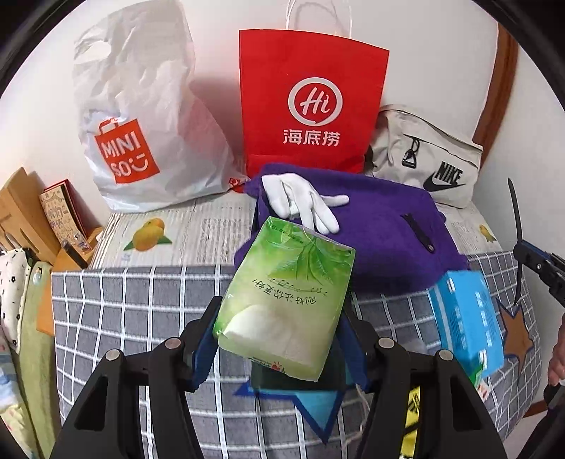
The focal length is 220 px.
- What depth does the camera see the point at <337, 266> at?
a: 6.0 cm
b: 11.1 cm
- b
- What depth does the camera see the point at <290, 180> at?
a: 29.8 cm
b: 132.4 cm
c: 62.8 cm
- a
- What depth does the camera see the point at <102, 183> at?
a: 25.5 cm
b: 72.0 cm
c: 42.9 cm
- a
- What depth does the camera see the point at <215, 264> at?
a: 5.6 cm
b: 26.1 cm
c: 15.7 cm
d: 9.4 cm
- b
- What depth does the camera see the point at <333, 101> at?
a: 12.9 cm
b: 6.0 cm
c: 59.3 cm
d: 27.6 cm
- d
- What depth does the camera see the point at <275, 322> at?
a: 9.1 cm
b: 38.0 cm
c: 18.6 cm
- a
- How far off is the point at <373, 222> from whoever took this picture?
a: 266.9 cm
b: 134.1 cm
c: 33.8 cm
d: 67.3 cm
- c
- Report the point-to-point distance between the point at <215, 264> and the point at <102, 183>.
a: 63.2 cm
b: 39.1 cm
c: 24.2 cm
d: 15.0 cm
- c
